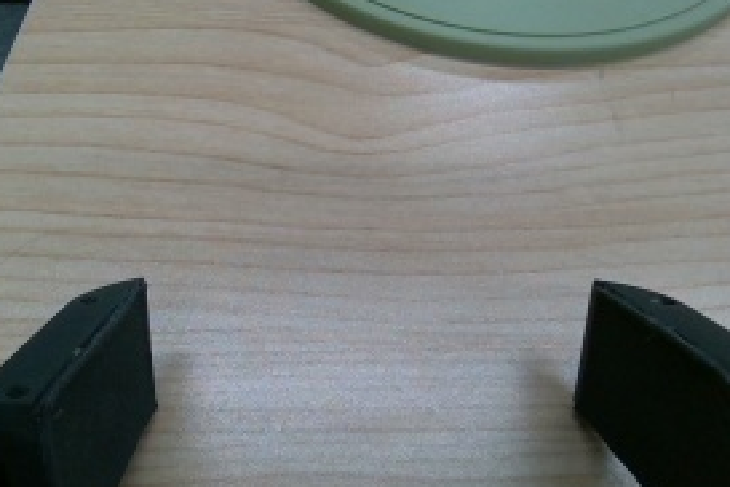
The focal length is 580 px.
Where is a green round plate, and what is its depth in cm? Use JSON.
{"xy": [501, 12], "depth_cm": 14.7}
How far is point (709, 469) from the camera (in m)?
0.066
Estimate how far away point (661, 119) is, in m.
0.135
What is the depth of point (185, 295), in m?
0.114
